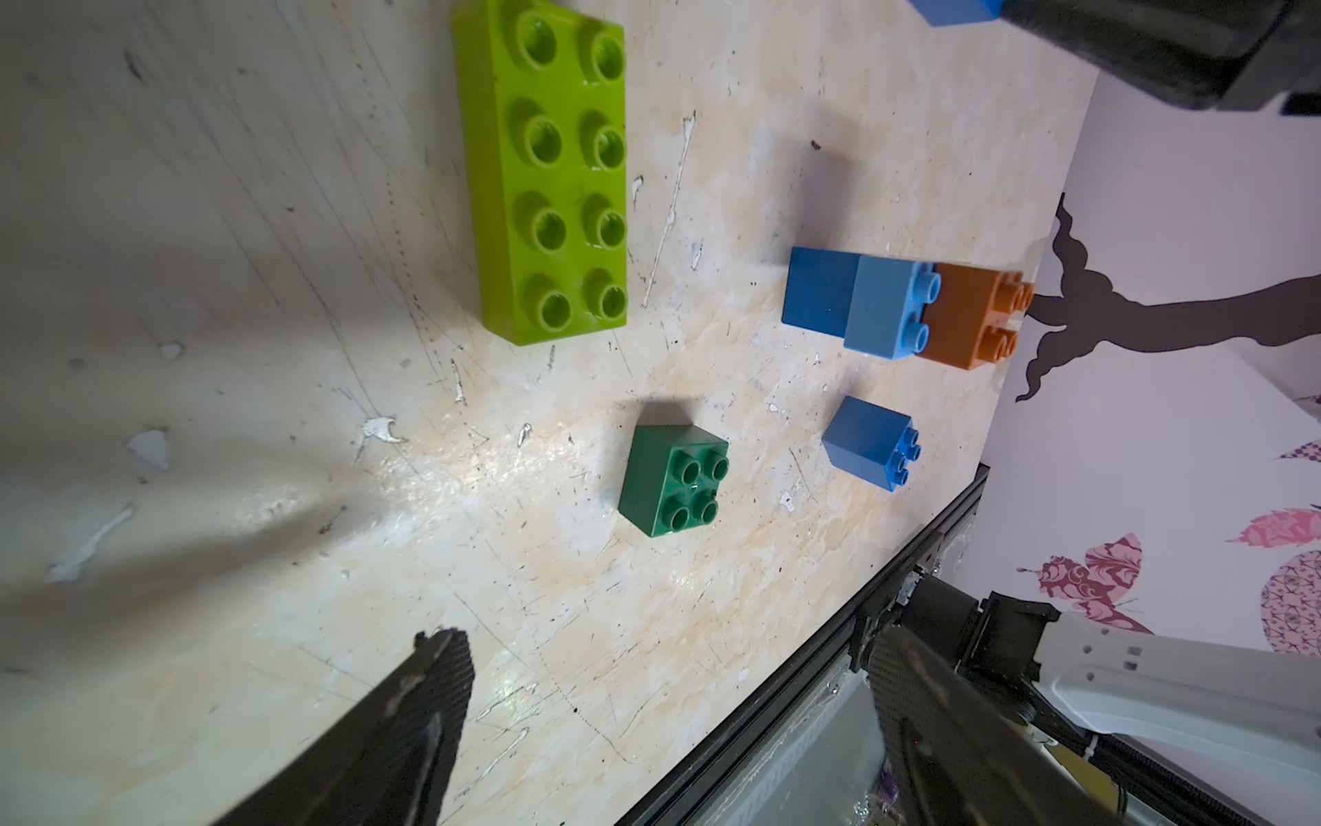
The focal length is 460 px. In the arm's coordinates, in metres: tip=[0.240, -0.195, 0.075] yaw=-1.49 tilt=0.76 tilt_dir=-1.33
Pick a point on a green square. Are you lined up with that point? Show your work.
Green square: pixel (675, 479)
Spot straight below the gripper: (518, 515)
Gap right in the picture ≈ 0.047 m
Gap up in the picture ≈ 0.002 m
Picture right, in the arm's axes = (cos(yaw), sin(yaw)) = (cos(-1.49), sin(-1.49)) = (0.081, -0.997)
Picture up, in the arm's axes = (-sin(yaw), cos(yaw)) = (0.997, 0.081)
Move = gap right · picture right + gap up · picture up = 0.047 · (0.081, -0.997) + 0.002 · (0.997, 0.081) = (0.006, -0.047) m
Goal = tip + move = (0.240, -0.195) + (0.006, -0.047) = (0.246, -0.242) m
Distance to move = √(0.006² + (-0.047)²) = 0.047 m
Lined up (within 0.02 m)? 0.047 ≥ 0.02, so no
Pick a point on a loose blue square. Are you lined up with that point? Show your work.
Loose blue square: pixel (870, 443)
Spot straight below the gripper: (518, 515)
Gap right in the picture ≈ 0.193 m
Gap up in the picture ≈ -0.033 m (as if seen from straight overhead; perspective puts the point's pixel above the landing spot)
Picture right, in the arm's axes = (cos(yaw), sin(yaw)) = (cos(-1.49), sin(-1.49)) = (0.081, -0.997)
Picture up, in the arm's axes = (-sin(yaw), cos(yaw)) = (0.997, 0.081)
Move = gap right · picture right + gap up · picture up = 0.193 · (0.081, -0.997) + (-0.033) · (0.997, 0.081) = (-0.017, -0.195) m
Goal = tip + move = (0.240, -0.195) + (-0.017, -0.195) = (0.223, -0.390) m
Distance to move = √((-0.017)² + (-0.195)²) = 0.196 m
Lined up (within 0.02 m)? 0.196 ≥ 0.02, so no
